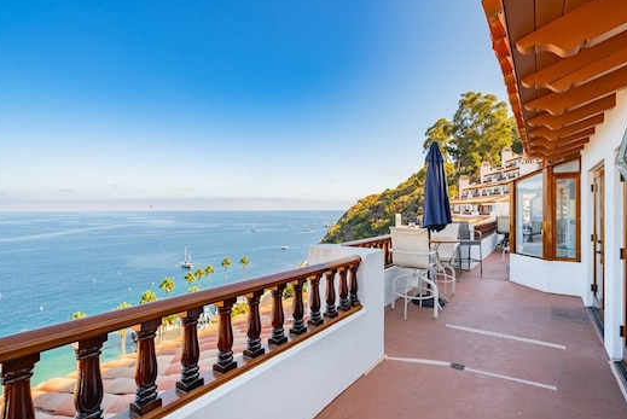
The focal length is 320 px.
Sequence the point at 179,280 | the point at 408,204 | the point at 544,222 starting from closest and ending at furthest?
1. the point at 544,222
2. the point at 408,204
3. the point at 179,280

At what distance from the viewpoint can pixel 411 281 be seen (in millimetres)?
5323

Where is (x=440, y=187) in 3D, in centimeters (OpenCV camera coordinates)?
(195, -33, 468)

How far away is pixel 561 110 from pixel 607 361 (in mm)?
2662

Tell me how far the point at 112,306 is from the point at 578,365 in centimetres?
2439

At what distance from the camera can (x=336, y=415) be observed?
2386mm

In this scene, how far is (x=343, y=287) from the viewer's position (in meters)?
2.87

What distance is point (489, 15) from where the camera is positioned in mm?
1560

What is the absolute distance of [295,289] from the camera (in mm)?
2382

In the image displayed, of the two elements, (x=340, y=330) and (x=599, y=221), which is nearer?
(x=340, y=330)

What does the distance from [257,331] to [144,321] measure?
2.50 ft

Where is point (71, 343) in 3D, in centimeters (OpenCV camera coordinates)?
(-90, 51, 128)

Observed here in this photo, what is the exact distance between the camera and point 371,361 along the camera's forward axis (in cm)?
306

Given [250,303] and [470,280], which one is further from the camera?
[470,280]

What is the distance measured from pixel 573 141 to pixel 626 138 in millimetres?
3453

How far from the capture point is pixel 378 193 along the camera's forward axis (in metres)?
40.8

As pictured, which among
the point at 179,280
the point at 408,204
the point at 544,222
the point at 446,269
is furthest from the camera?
the point at 179,280

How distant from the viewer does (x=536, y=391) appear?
8.36 ft

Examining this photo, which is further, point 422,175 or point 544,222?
point 422,175

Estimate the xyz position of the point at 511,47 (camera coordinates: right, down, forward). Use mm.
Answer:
(1038, -844, 1576)

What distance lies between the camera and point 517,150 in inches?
565

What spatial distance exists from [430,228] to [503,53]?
120 inches

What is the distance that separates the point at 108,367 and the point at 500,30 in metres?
3.53
